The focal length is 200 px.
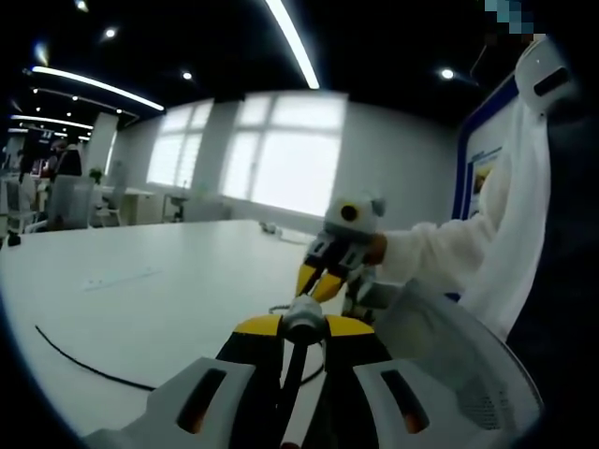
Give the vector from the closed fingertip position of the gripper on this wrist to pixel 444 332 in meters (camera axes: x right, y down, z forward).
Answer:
(0.169, 0.071, 0.053)

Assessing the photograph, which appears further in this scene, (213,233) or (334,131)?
(334,131)

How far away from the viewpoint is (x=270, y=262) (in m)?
0.918

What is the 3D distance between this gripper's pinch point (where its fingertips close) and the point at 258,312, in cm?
42.0

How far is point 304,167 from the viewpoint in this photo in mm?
2486

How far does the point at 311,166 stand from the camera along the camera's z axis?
246.3 centimetres

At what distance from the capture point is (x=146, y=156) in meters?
3.322

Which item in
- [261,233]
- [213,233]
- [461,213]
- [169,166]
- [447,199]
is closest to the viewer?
[213,233]

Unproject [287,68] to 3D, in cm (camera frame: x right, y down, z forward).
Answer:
(-19.7, -215.4, 206.1)

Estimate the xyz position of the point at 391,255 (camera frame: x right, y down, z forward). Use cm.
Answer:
(16.2, 5.3, 33.0)

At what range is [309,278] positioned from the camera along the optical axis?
0.239 m

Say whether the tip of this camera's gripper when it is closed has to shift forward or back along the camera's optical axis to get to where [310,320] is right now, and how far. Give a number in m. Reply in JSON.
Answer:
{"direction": "back", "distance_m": 0.022}

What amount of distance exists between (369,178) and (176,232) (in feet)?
6.936

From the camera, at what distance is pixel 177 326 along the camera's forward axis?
322 mm

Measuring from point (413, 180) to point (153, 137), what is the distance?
5154 millimetres

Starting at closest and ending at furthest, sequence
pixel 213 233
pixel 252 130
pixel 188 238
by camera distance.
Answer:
1. pixel 188 238
2. pixel 213 233
3. pixel 252 130

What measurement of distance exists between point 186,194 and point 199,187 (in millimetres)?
330

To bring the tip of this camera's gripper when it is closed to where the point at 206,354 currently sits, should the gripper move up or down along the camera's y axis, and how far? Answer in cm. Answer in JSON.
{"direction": "down", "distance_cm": 18.0}

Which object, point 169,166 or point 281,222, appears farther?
point 169,166

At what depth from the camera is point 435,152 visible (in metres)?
2.018

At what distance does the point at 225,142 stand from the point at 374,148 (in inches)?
87.32

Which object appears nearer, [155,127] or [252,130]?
[252,130]

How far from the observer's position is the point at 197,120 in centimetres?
289.0

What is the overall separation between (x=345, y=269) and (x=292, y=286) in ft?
1.602

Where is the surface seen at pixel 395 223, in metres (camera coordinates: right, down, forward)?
(1.139, -0.044, 2.234)

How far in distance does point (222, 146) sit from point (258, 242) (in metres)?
2.277

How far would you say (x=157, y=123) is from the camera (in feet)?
10.530
